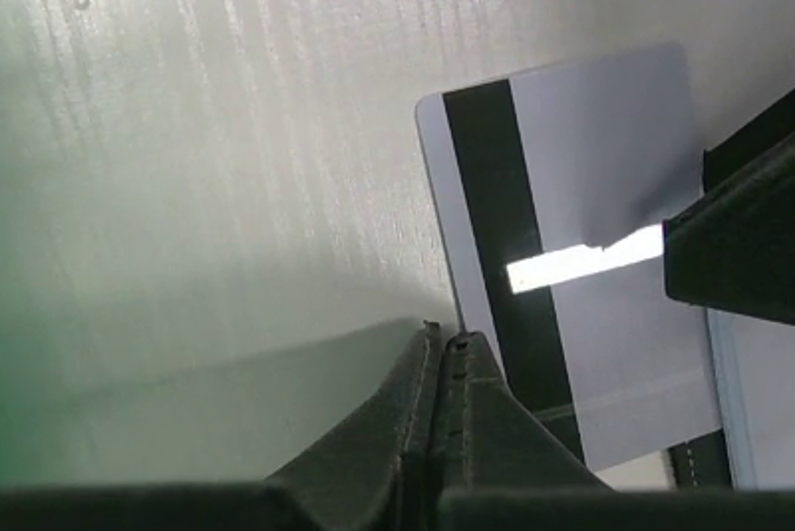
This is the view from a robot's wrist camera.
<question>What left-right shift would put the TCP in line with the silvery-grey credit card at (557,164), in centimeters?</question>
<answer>Right 1.9 cm.</answer>
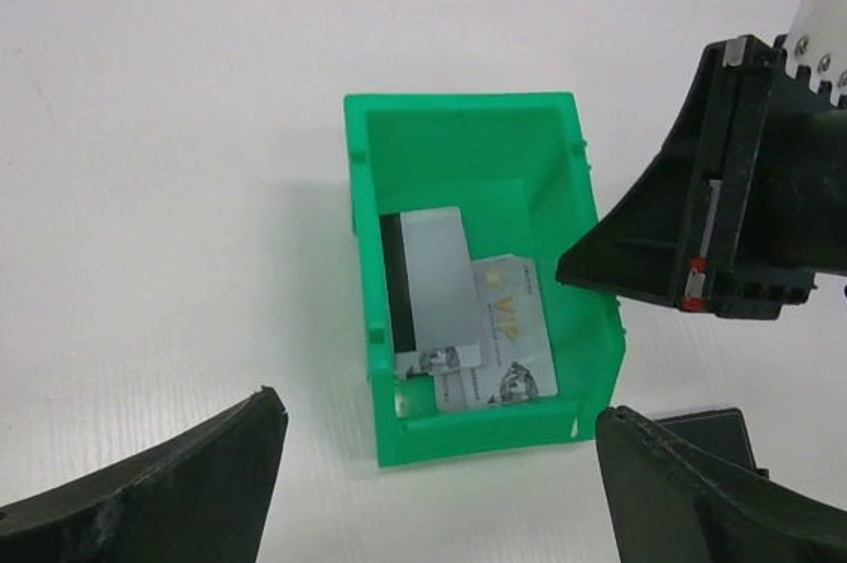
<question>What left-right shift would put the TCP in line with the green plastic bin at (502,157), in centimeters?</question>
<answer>Right 3.1 cm.</answer>
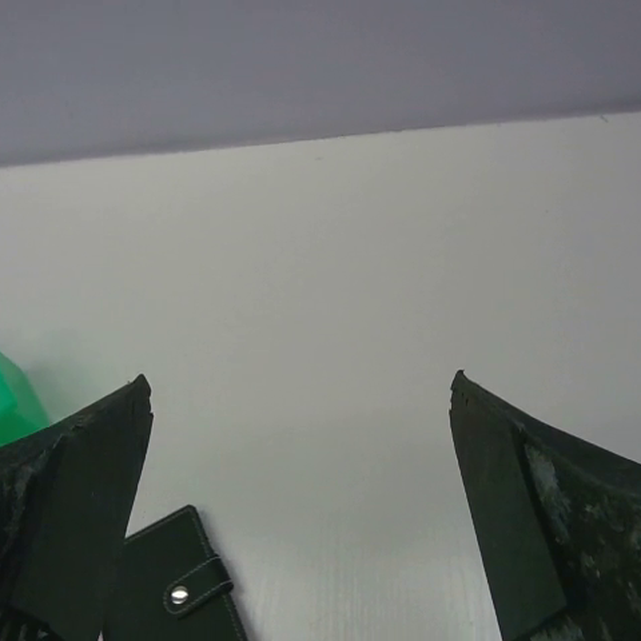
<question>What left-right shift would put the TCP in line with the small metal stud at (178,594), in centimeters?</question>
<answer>Left 7.8 cm.</answer>
